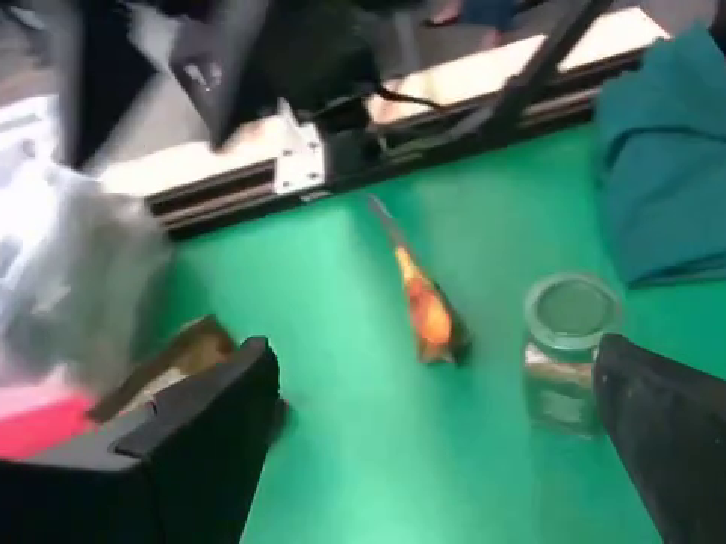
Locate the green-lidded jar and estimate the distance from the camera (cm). column 564, row 348, 18 centimeters
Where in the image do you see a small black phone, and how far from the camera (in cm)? No small black phone in this image.
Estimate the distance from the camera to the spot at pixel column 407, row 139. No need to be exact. 40 centimeters.
